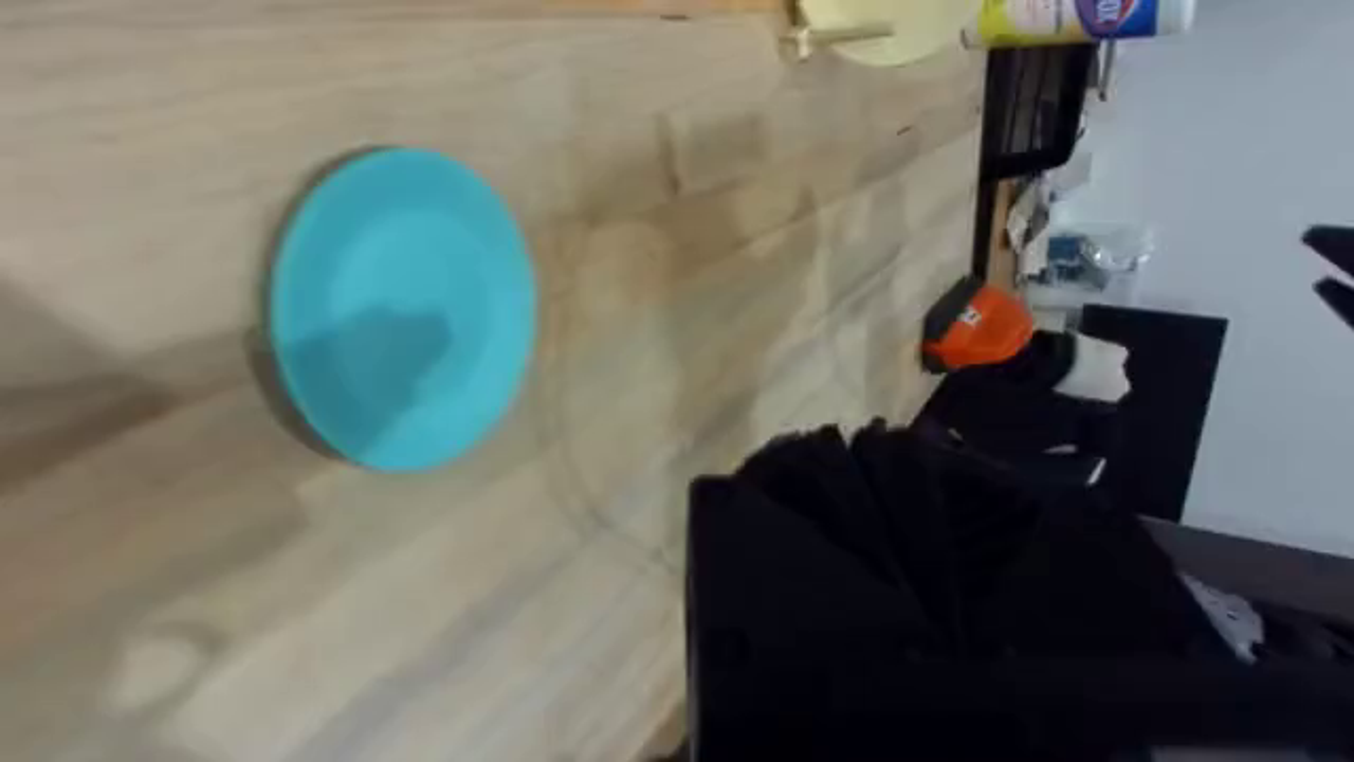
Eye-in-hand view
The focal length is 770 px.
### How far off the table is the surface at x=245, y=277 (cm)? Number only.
0.0

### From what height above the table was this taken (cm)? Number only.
23.5

